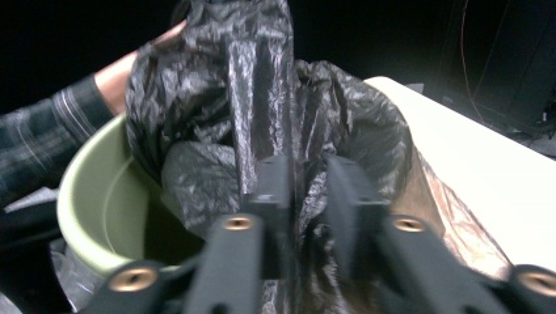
What's the depth to point 46,64?
[A] 634.5 cm [B] 183.7 cm [C] 98.8 cm [D] 341.4 cm
[C]
What's the depth to point 137,21?
[A] 99.1 cm [B] 150.8 cm [C] 65.1 cm
[A]
What's the depth to point 498,186?
[A] 19.6 cm [B] 10.2 cm [C] 37.8 cm
[C]
What's the depth to point 401,89?
[A] 62.1 cm [B] 29.5 cm [C] 14.0 cm
[A]
What's the depth to point 93,149?
[A] 12.2 cm [B] 32.5 cm [C] 52.9 cm [D] 19.9 cm
[D]
